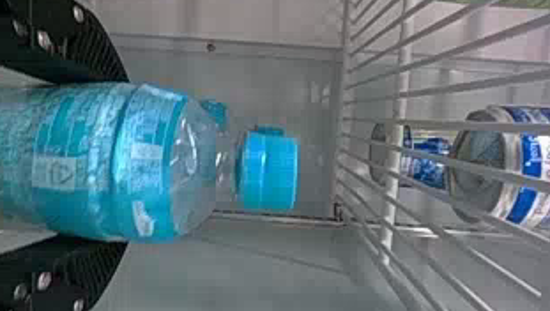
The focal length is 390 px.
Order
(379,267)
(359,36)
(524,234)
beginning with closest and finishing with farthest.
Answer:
(524,234)
(379,267)
(359,36)

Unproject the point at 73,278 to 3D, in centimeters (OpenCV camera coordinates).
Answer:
(-7.3, 4.5, 13.5)

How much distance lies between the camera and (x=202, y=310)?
0.213 meters

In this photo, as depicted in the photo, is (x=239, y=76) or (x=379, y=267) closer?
(x=379, y=267)

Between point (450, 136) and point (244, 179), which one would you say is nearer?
point (244, 179)

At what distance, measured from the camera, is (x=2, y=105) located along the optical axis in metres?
0.141

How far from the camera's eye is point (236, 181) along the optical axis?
6.00 inches

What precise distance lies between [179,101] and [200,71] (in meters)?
0.297

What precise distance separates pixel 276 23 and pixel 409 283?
0.290 meters

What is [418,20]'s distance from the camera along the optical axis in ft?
1.368

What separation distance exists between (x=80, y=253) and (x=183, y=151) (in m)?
0.056

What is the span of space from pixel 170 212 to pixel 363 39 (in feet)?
1.097

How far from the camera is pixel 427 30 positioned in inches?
8.39

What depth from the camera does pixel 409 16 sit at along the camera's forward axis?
9.81 inches

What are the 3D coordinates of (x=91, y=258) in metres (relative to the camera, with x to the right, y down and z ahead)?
(-0.073, 0.041, 0.148)

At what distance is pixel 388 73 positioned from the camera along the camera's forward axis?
0.273m

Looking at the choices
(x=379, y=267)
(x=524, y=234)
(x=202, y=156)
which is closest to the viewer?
(x=524, y=234)

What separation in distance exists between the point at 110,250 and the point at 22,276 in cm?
5.3

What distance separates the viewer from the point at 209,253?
0.989 ft

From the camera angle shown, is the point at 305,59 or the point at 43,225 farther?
the point at 305,59

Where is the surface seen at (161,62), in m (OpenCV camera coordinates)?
(-0.128, -0.105, 0.427)

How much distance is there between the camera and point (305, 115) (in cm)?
43.7

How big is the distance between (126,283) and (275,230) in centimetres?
16.8
